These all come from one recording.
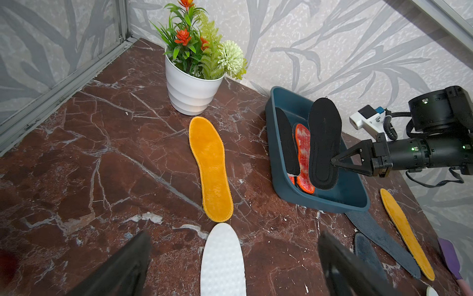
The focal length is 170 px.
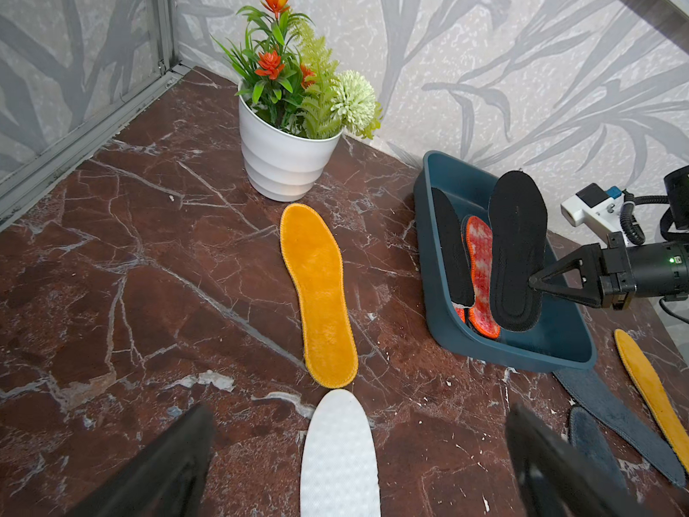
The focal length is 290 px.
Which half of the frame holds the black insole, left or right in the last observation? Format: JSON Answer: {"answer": "right"}
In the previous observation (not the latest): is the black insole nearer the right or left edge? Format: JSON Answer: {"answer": "right"}
